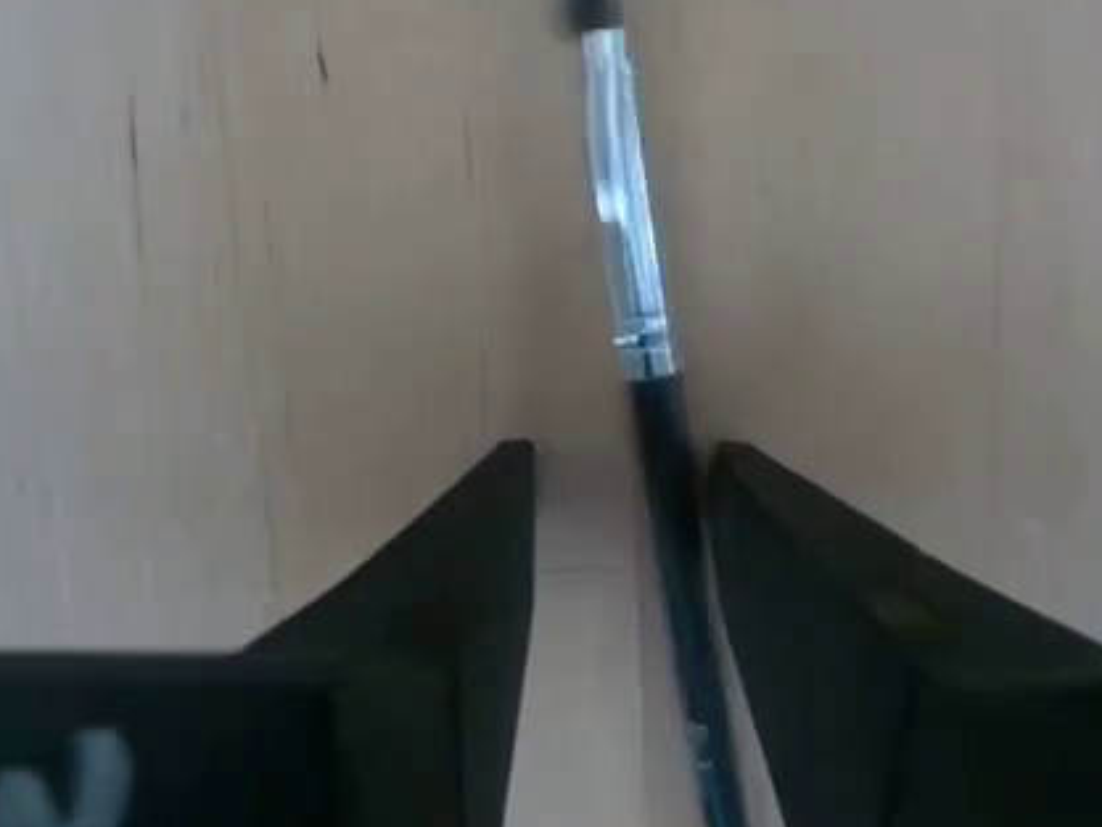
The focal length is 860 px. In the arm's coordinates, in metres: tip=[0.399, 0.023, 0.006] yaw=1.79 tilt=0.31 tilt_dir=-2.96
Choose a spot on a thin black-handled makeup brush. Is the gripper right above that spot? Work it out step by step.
Thin black-handled makeup brush: at (624, 281)
Where the gripper would land: (615, 503)
Offset right in the image ~ 0.000 m
Offset up in the image ~ 0.029 m
Image right, in the arm's axes = (cos(yaw), sin(yaw)) = (cos(1.79), sin(1.79)) = (-0.217, 0.976)
Image up, in the arm's axes = (-sin(yaw), cos(yaw)) = (-0.976, -0.217)
Move = offset right * image right + offset up * image up = 0.000 * (-0.217, 0.976) + 0.029 * (-0.976, -0.217) = (-0.028, -0.006) m
New position = tip + move = (0.399, 0.023) + (-0.028, -0.006) = (0.371, 0.017) m
Distance to move = sqrt((-0.028)**2 + (-0.006)**2) = 0.029 m
Lined up (within 0.02 m)? 0.029 >= 0.02, so no
